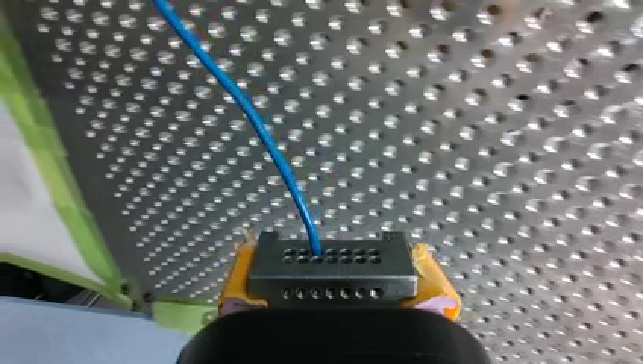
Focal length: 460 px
I want to know how far point <580, 112> is from the camera. Round it.

about 21 centimetres

I'm wondering how far point <408, 228> is from point <81, 278>. Round it.

about 41 centimetres

Is point <81, 278> less than 84 centimetres away from where the picture was taken? (yes/no)

yes

How far back from the lens is point <408, 228>? Round it.

about 30 centimetres

How far apart are point <580, 112> and point <348, 52> in real space, point to point? Round it.

about 11 centimetres

Point <348, 52> or point <237, 205>, farther from camera?

point <237, 205>

